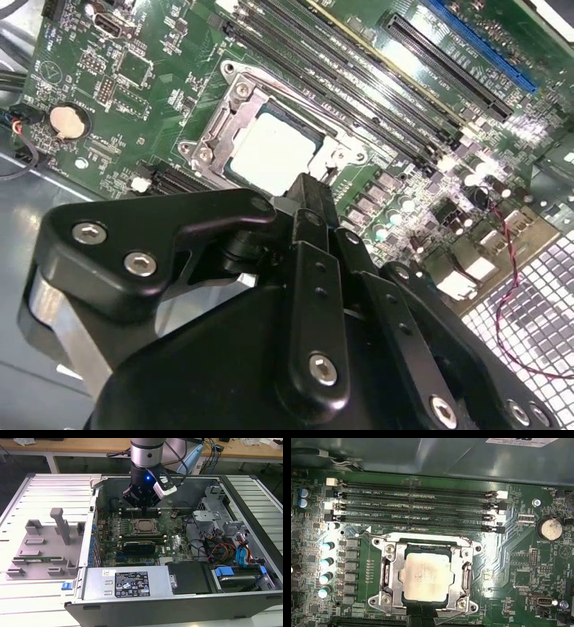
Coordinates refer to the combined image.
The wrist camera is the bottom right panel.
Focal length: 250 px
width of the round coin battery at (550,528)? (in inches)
About 0.9 inches across.
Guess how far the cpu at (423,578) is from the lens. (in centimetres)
22.6 centimetres, roughly.
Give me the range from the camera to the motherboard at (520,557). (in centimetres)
Around 23.6 centimetres.
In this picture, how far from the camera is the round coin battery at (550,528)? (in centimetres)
That's 23.0 centimetres.
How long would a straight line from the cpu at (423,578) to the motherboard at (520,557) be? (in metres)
I'd say 0.096 metres.
